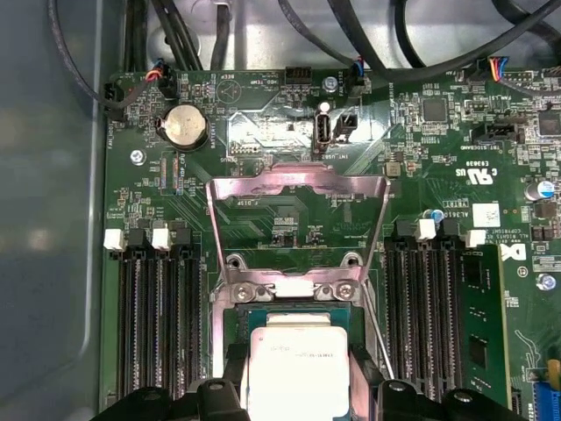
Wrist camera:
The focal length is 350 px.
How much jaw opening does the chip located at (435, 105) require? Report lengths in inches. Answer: around 0.5 inches
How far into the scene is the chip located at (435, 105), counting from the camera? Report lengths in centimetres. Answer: around 17.2 centimetres
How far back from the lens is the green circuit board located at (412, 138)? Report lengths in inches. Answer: around 6.7 inches
